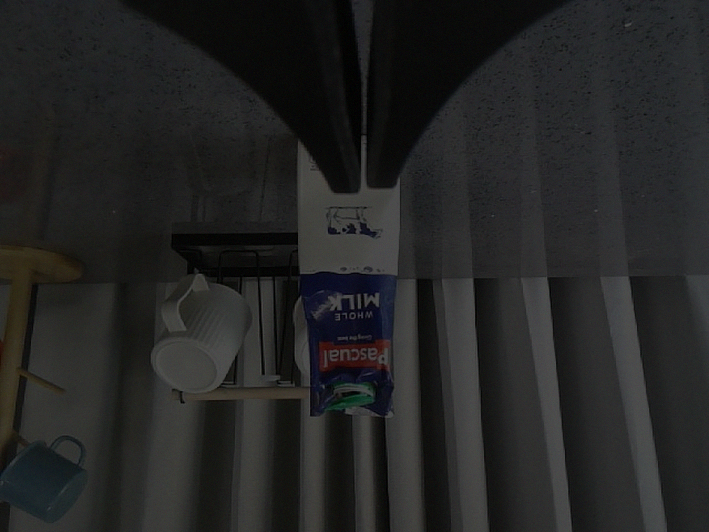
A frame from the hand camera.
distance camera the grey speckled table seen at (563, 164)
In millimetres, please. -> About 453 millimeters.
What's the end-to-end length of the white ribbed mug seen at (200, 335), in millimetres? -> About 118 millimeters.
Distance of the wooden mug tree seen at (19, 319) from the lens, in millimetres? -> About 660 millimeters.
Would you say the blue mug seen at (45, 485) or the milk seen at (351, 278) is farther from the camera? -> The blue mug.
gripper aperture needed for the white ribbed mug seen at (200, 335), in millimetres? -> About 83 millimeters.
